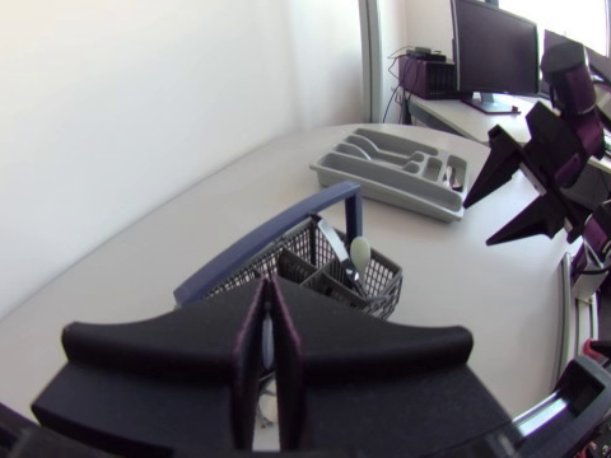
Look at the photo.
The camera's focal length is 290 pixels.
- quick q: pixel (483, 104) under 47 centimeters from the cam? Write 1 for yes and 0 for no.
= 0
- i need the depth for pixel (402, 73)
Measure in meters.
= 1.297
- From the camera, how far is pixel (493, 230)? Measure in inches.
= 20.5
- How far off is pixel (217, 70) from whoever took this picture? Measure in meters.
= 0.659
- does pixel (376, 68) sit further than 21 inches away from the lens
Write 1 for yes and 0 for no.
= 1
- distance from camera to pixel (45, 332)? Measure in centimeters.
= 34.7
